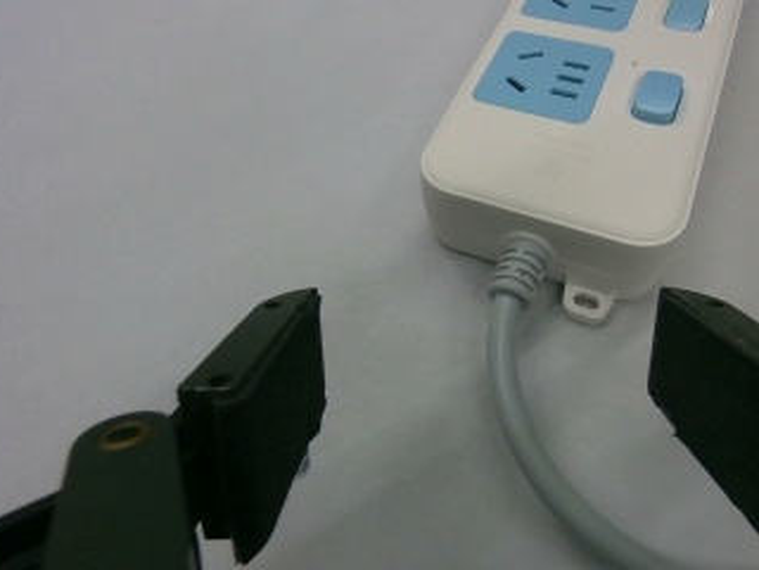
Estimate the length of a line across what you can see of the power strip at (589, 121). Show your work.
Real span ≈ 7.4 cm
Opposite edges: (476, 58), (696, 181)
Span in the image = √((696 − 476)² + (181 − 58)²) = 252 px
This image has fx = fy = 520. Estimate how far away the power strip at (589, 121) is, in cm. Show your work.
Distance from the camera = focal length × real span ÷ span in the image = 520 × 7.4 ÷ 252 = 15.3 cm
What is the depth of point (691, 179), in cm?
13.1
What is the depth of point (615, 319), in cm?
14.4
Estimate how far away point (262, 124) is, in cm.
19.4
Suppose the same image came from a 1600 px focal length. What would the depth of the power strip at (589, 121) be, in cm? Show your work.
Distance from the camera = focal length × real span ÷ span in the image = 1600 × 7.4 ÷ 252 = 47.0 cm
